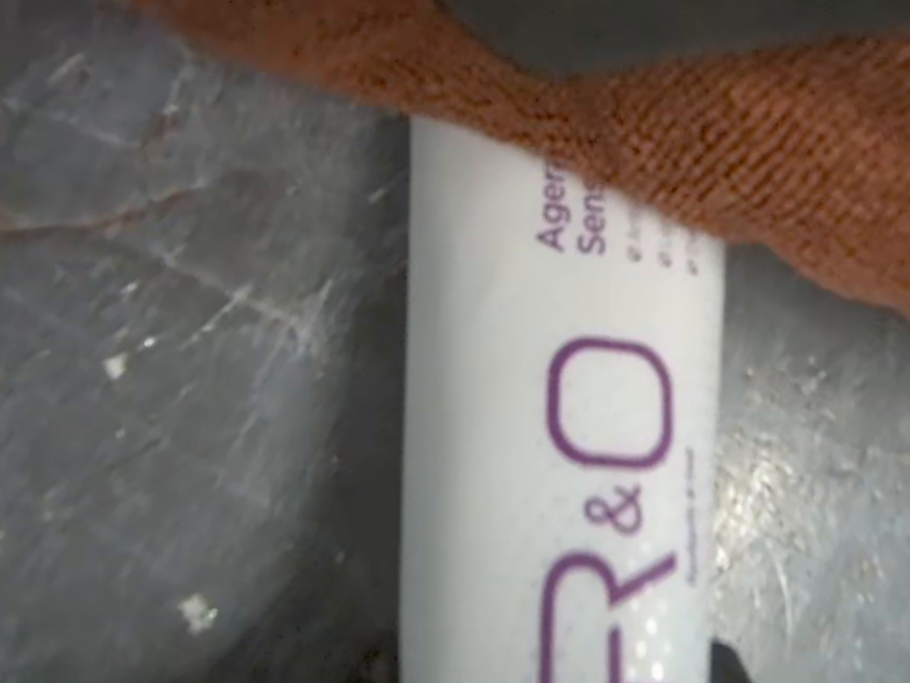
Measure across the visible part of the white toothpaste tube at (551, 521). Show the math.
True size ≈ 2.8 cm
Opposite edges: (404, 518), (711, 526)
Size in the image = √((711 − 404)² + (526 − 518)²) = 307 px
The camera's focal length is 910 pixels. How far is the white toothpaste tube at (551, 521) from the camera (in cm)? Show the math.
Distance = focal length × true size / size in the image = 910 × 2.8 / 307 = 8.3 cm
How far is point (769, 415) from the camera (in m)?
0.122
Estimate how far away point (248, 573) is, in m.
0.098
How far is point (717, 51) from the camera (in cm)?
7.6
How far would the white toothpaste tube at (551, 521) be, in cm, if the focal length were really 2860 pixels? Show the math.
Distance = focal length × true size / size in the image = 2860 × 2.8 / 307 = 26.1 cm
